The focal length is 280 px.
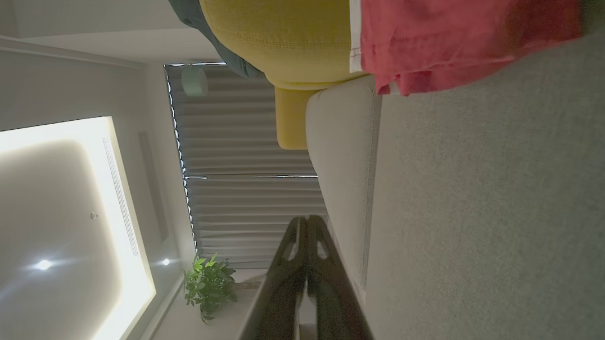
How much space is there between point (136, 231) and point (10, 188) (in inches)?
57.45

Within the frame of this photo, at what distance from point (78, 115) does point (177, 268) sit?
265.2 cm

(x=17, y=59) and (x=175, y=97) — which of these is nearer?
(x=17, y=59)

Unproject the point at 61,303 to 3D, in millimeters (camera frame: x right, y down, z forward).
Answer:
(-1957, 1075, 2082)

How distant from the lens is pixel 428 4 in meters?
0.14

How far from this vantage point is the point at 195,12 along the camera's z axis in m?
1.05

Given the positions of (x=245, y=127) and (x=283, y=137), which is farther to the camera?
(x=245, y=127)

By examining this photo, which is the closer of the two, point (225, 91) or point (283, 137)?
point (283, 137)

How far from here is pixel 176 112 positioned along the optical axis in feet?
12.44

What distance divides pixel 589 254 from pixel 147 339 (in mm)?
4105

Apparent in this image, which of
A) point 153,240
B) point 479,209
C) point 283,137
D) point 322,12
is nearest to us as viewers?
point 479,209

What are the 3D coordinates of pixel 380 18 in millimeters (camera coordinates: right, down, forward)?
(50, -97, 188)

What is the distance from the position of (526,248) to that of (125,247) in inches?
141.46

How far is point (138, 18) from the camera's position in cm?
171.6

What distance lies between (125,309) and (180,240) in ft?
4.77

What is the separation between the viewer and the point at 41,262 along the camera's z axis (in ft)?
6.44

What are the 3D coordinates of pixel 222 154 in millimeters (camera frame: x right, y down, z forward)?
(-1110, -205, 3930)

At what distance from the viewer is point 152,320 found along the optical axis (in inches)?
133.05

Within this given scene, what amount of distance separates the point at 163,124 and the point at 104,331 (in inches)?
99.15

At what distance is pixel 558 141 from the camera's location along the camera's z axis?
12.4cm

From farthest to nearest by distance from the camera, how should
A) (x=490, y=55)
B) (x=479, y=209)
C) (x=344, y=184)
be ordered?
(x=344, y=184) → (x=479, y=209) → (x=490, y=55)

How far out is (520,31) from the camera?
0.10m

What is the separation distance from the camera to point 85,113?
102.57 inches
